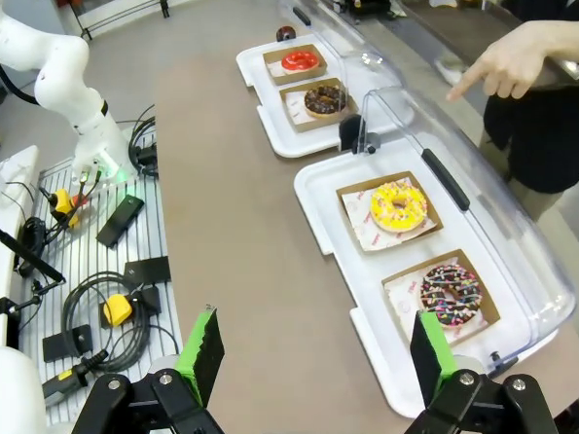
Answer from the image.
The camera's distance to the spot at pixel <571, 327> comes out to 42.2 cm.
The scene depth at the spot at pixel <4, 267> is 73.2 cm.
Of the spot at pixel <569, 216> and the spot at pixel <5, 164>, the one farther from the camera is the spot at pixel <569, 216>.
